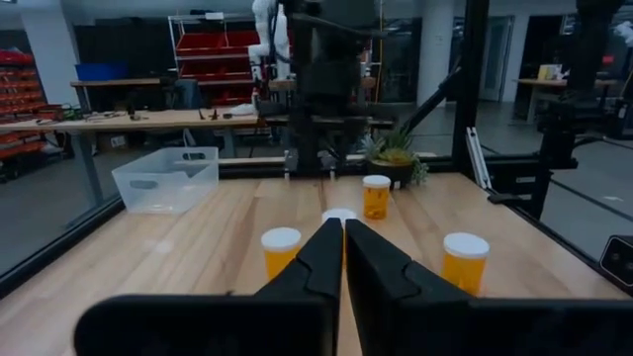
1. Before the grasp: does the white cap at (465, 245) fit within a 30mm grip aperture? True or false?
false
2. Please report the distance between the lens and the white cap at (465, 245).
340mm
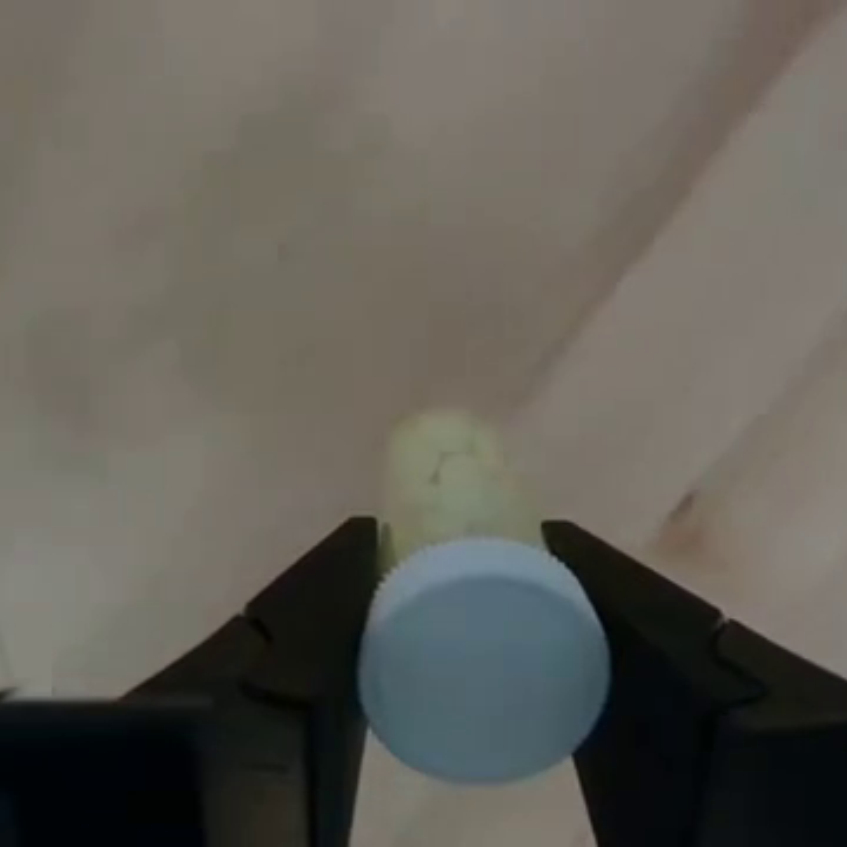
3. Please report the distance between the lens and the white cap at (481, 655).
76mm
